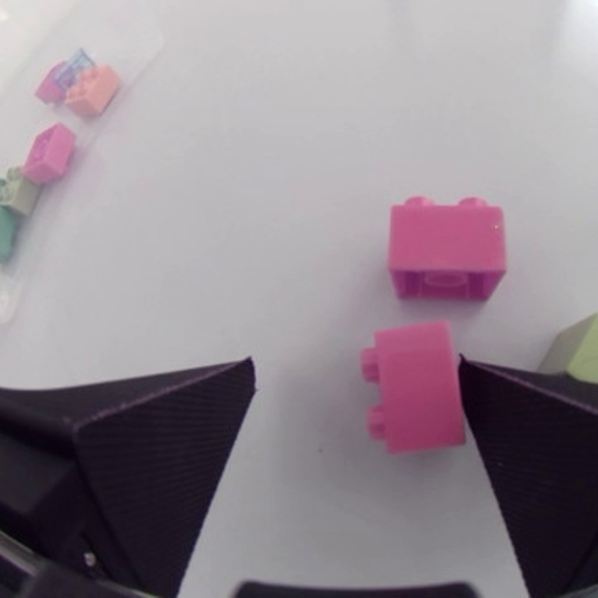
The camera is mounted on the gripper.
### Is the pink brick at (409, 362) to the left or right of the lime-green plastic brick at (597, 354) in the image?
left

### Quick check: is the pink brick at (409, 362) less than 0.3 in wide?
no

